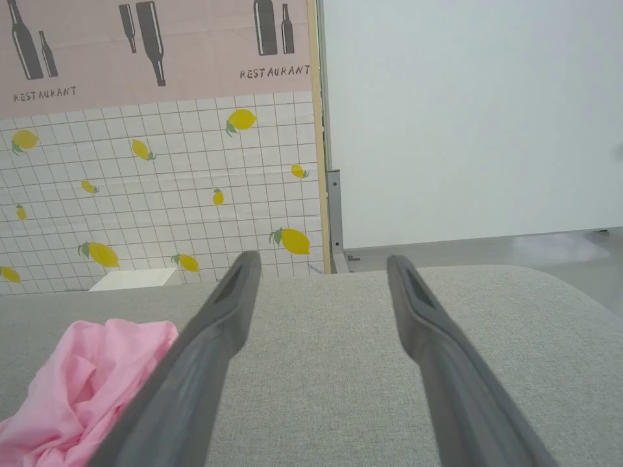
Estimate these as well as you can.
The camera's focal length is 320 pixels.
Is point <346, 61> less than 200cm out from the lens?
Yep.
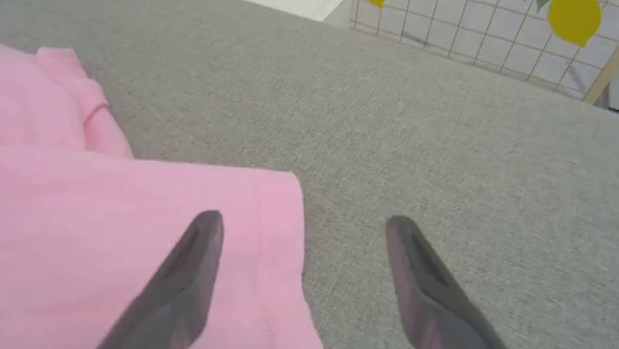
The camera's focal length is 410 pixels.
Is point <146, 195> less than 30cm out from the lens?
Yep.
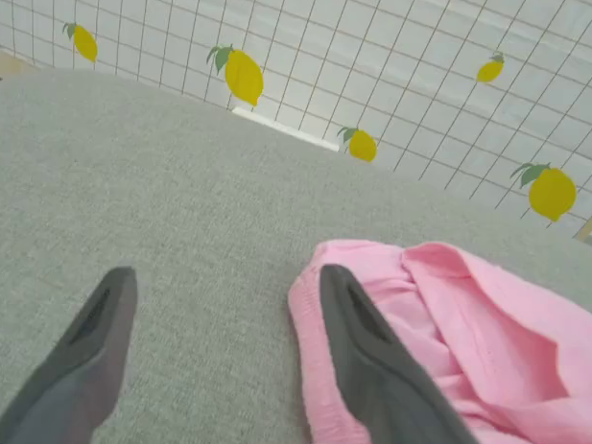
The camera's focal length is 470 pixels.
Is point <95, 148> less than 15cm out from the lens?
Nope.
